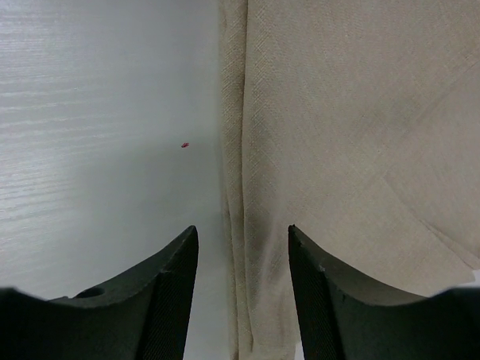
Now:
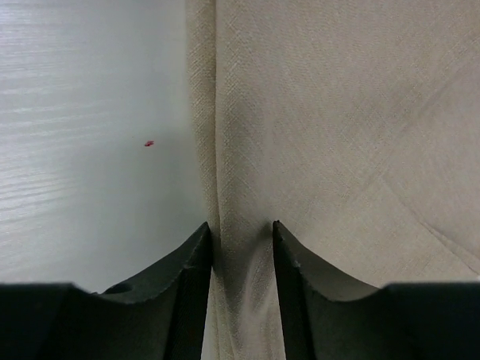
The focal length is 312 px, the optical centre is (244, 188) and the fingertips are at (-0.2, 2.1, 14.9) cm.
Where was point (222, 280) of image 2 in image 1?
[242, 261]
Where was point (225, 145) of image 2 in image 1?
[250, 146]
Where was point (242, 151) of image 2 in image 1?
[264, 151]
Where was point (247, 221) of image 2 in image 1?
[267, 211]
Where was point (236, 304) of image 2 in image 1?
[255, 284]
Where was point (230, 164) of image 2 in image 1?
[253, 161]
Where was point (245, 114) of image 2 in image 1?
[267, 120]
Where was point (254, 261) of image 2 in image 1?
[271, 247]
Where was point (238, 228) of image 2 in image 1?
[258, 216]
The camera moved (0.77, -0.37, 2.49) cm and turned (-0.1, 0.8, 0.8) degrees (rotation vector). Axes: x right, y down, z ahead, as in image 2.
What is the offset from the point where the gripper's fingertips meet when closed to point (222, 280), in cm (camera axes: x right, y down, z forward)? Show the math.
Match in image 1: (242, 261)
Lens distortion: small
With the camera's turn undone = (242, 261) rotated by (0.1, -0.8, -0.8) degrees = (239, 260)
Parallax in y = 260 - 280 = -20 px
Pixels from centre = 260 - 188 = 72 px
Depth = (focal length × move down - pixels from centre × move ahead) / parallax = (312 × (-0.37) - 72 × 2.49) / (-20) = (-115.44 - 179.28) / (-20) = -294.72 / (-20) = 14.7 cm
Right of the camera = (x - centre x) × depth / focal length = (222 - 244) × 14.7 / 312 = -1.0 cm
Down from the camera = (y - centre y) × depth / focal length = (280 - 188) × 14.7 / 312 = 4.3 cm
From the fingertips = (right, down, depth) - fingertips = (-1.0, 4.3, 14.7) - (-0.2, 2.1, 14.9) = (-0.8, 2.2, -0.2) cm
Between the fingers? maybe
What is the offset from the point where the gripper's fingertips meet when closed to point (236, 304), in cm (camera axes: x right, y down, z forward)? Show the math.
Match in image 1: (255, 284)
Lens distortion: small
With the camera's turn undone = (255, 284) rotated by (0.1, -0.8, -0.8) degrees = (252, 283)
Parallax in y = 283 - 304 = -21 px
Pixels from centre = 283 - 188 = 95 px
Depth = (focal length × move down - pixels from centre × move ahead) / parallax = (312 × (-0.37) - 95 × 2.49) / (-21) = (-115.44 - 236.55) / (-21) = -351.99 / (-21) = 16.8 cm
Right of the camera = (x - centre x) × depth / focal length = (236 - 244) × 16.8 / 312 = -0.4 cm
Down from the camera = (y - centre y) × depth / focal length = (304 - 188) × 16.8 / 312 = 6.2 cm
From the fingertips = (right, down, depth) - fingertips = (-0.4, 6.2, 16.8) - (-0.2, 2.1, 14.9) = (-0.2, 4.1, 1.9) cm
Between the fingers? no
